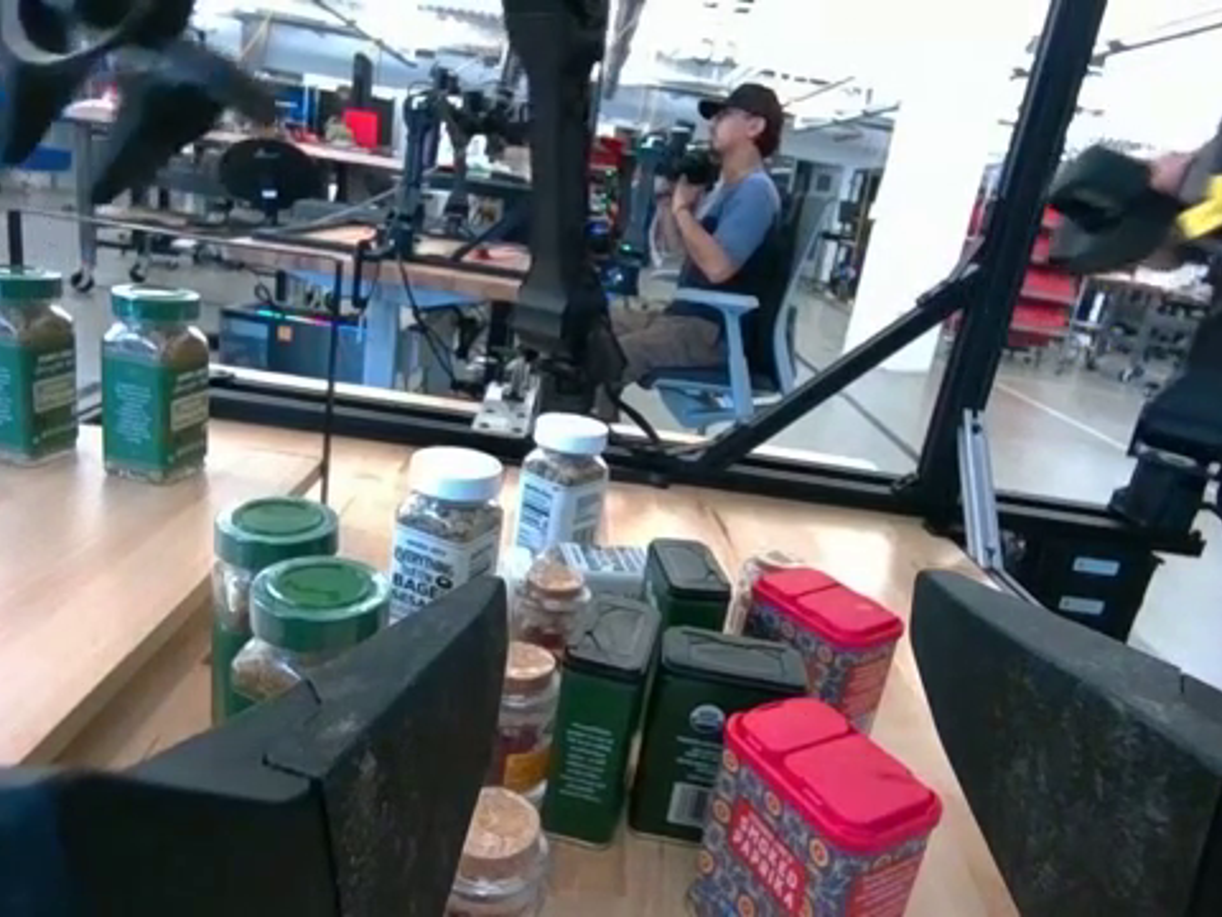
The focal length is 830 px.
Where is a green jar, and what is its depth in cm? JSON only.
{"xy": [319, 599], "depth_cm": 26.8}
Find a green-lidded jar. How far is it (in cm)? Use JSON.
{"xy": [19, 352], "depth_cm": 45.5}
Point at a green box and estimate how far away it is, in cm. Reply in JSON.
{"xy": [607, 658], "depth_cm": 30.7}
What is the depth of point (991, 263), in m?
0.724
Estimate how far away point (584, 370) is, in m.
0.720
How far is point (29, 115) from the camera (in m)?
0.433
